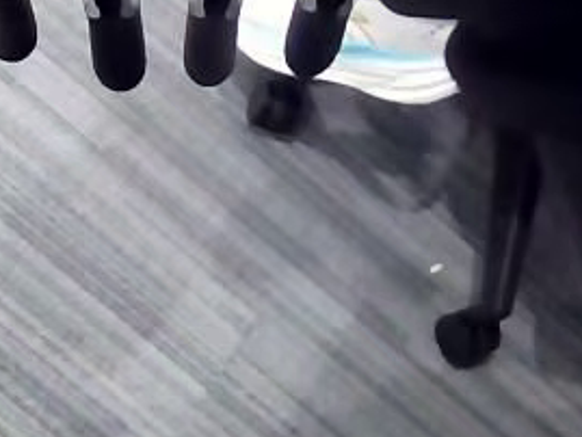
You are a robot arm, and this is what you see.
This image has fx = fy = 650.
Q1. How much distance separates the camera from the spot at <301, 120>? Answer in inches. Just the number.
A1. 29.7

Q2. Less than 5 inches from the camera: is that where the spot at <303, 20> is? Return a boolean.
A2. False

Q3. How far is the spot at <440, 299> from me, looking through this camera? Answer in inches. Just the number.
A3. 30.2

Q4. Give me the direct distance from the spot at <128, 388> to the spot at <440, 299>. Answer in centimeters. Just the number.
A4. 36.2

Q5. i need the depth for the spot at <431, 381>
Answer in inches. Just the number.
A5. 29.0

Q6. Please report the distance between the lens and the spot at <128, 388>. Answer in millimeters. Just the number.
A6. 614

